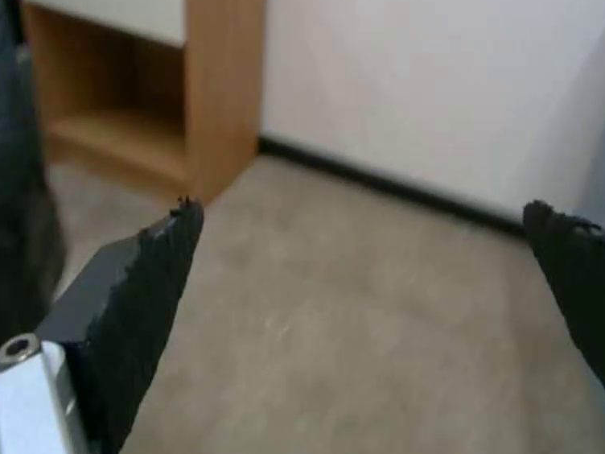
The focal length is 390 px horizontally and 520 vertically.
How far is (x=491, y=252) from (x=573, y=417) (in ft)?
1.188

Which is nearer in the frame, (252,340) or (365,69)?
(252,340)

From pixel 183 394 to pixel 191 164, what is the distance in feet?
1.291

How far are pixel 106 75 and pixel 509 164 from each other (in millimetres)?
1034

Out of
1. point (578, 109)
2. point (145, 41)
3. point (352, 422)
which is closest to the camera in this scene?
point (352, 422)

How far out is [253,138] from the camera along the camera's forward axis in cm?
107.3

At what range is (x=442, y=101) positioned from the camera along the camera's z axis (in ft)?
3.012

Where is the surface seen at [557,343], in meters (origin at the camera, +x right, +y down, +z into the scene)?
(0.487, 0.167, 0.712)

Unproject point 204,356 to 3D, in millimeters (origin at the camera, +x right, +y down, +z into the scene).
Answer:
(-146, 147, 610)

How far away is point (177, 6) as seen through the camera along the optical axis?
72.3cm

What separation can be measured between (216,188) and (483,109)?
0.646 metres

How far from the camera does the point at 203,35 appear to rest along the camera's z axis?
0.780 metres

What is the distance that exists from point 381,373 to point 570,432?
0.968 feet

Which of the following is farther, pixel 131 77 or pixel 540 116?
pixel 131 77

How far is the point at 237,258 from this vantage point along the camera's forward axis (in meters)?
0.786

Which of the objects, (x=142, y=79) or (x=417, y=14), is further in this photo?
(x=142, y=79)

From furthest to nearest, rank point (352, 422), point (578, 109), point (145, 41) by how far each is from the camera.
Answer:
point (145, 41) > point (578, 109) > point (352, 422)

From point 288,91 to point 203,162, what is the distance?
0.305 m

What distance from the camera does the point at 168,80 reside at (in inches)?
44.08

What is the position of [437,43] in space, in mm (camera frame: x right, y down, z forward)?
(313, -320, 880)

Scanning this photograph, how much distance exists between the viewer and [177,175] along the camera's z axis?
856 millimetres

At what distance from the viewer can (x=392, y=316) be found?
0.716 m

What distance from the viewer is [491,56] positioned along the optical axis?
0.848 meters
